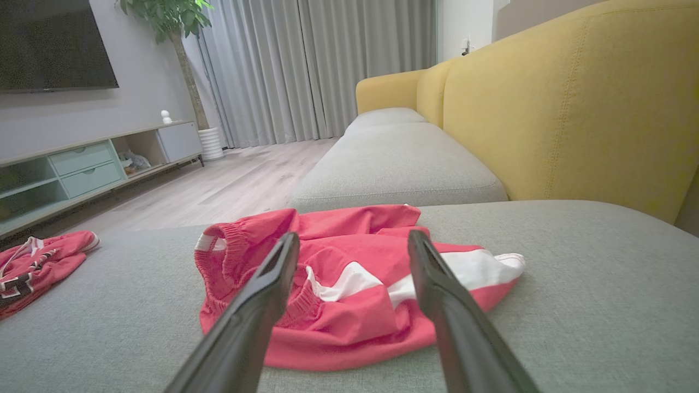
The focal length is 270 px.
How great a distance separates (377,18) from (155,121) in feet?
8.887

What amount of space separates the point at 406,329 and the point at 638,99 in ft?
1.938

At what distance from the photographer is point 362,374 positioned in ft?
0.655

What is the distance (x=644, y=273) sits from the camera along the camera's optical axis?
259mm

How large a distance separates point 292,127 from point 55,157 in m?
2.534

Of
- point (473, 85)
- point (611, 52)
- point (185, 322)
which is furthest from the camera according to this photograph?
point (473, 85)

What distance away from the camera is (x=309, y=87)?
3496mm

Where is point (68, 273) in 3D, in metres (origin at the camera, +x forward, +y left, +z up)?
(0.384, 0.419, -0.082)

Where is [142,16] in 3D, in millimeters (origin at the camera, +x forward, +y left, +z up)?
(2522, 2033, 1984)

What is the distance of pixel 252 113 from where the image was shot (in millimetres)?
3710

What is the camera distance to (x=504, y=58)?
2.338ft

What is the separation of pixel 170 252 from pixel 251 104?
12.440ft

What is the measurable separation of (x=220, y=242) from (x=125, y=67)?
3.253 m

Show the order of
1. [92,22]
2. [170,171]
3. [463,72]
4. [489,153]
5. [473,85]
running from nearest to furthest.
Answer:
[489,153]
[473,85]
[463,72]
[92,22]
[170,171]

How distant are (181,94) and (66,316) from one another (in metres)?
3.609

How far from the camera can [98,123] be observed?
2.186 metres

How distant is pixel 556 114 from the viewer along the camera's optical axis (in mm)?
505

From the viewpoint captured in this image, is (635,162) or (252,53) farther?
(252,53)

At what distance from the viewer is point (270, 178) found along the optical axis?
2.181 metres

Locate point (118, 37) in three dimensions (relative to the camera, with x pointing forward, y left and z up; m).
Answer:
(2.362, 2.128, 1.661)

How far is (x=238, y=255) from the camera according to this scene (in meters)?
0.268

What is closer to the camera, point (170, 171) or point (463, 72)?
point (463, 72)

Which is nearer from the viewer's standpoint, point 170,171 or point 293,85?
point 170,171
